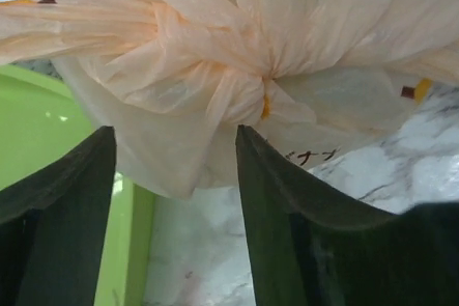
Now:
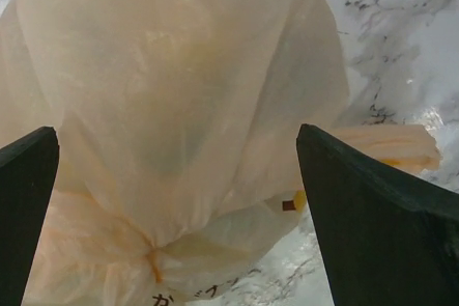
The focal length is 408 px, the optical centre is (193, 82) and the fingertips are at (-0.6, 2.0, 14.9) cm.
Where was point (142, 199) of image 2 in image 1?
[283, 3]
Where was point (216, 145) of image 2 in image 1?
out of view
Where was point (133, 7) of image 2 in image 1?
out of view
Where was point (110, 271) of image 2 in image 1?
[227, 77]
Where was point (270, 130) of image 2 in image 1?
out of view
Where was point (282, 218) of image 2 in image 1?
[400, 102]
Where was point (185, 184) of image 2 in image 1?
[331, 4]
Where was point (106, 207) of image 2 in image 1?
[243, 2]
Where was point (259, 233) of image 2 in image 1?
[374, 107]
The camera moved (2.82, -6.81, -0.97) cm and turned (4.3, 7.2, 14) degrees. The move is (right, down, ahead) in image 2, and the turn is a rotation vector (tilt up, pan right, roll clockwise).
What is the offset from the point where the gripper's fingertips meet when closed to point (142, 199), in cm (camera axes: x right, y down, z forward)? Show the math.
Match in image 1: (283, 3)
Lens distortion: small
Corrected for the turn = (283, 3) rotated by (-4.3, -7.2, -14) degrees = (213, 23)
Disparity in y = 23 - 199 = -176 px
Pixels from centre = 23 - 82 = -59 px
Depth = (focal length * move down - pixels from centre * move ahead) / disparity = (408 * (-6.81) - (-59) * (-0.97)) / (-176) = (-2778.48 - 57.23) / (-176) = -2835.71 / (-176) = 16.1 cm
Right of the camera = (x - centre x) * depth / focal length = (142 - 193) * 16.1 / 408 = -2.0 cm
Down from the camera = (y - centre y) * depth / focal length = (199 - 82) * 16.1 / 408 = 4.6 cm
Offset = (right, down, depth) - fingertips = (-2.0, 4.6, 16.1) - (-0.6, 2.0, 14.9) = (-1.4, 2.6, 1.2) cm
Between the fingers? no
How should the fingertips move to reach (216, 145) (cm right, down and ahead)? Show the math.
Match in image 1: out of view, so can't triangulate
Depth: about 16.7 cm
Right of the camera = (x - centre x) * depth / focal length = (216 - 193) * 16.7 / 408 = 0.9 cm
Down from the camera = (y - centre y) * depth / focal length = (145 - 82) * 16.7 / 408 = 2.6 cm
Offset = (right, down, depth) - fingertips = (0.9, 2.6, 16.7) - (-0.6, 2.0, 14.9) = (1.5, 0.6, 1.8) cm
Between the fingers? maybe
